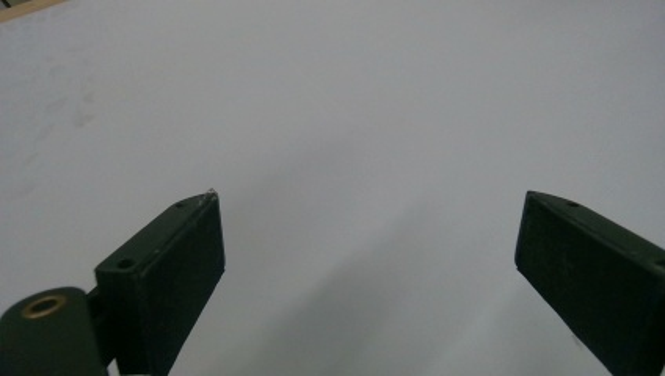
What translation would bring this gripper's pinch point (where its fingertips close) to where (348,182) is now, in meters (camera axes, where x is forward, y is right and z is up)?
(0.063, -0.002, 0.009)

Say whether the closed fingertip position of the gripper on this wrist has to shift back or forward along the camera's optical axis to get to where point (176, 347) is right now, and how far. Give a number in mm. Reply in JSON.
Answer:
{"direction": "back", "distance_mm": 40}

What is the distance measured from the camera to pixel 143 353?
6.3 centimetres

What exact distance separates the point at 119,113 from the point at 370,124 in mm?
162

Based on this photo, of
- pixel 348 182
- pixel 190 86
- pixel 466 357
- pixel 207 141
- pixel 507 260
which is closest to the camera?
pixel 466 357

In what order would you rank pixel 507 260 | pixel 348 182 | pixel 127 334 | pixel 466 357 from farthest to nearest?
pixel 348 182 > pixel 507 260 > pixel 466 357 > pixel 127 334

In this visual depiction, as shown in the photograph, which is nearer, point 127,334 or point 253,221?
point 127,334

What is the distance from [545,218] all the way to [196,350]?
130 millimetres

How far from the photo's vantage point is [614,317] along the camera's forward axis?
6.6 cm

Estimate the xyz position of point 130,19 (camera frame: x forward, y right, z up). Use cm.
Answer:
(28.9, -17.2, 14.4)

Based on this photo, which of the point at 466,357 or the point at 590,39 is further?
the point at 590,39

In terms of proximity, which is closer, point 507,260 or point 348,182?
point 507,260

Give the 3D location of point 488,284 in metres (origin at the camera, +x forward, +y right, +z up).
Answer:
(0.141, 0.065, -0.040)

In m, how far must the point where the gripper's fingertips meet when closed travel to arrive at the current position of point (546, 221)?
0.052

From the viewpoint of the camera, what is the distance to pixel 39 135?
21.1 cm

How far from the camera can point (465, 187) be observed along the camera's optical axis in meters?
0.169

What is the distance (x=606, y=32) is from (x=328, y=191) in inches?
9.06

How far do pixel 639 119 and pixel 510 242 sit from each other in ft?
0.380

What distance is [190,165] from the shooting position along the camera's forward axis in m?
0.189

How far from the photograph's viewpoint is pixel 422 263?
5.81 inches

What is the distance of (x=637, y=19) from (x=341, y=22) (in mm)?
211

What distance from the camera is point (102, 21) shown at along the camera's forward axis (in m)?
0.291

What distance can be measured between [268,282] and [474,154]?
0.406ft

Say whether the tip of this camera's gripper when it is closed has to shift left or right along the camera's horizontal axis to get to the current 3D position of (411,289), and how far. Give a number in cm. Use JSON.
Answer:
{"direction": "right", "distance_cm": 2.3}

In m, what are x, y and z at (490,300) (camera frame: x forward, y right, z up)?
(0.137, 0.064, -0.046)

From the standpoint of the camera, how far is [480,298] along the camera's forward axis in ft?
0.451

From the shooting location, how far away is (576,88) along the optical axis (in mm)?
205
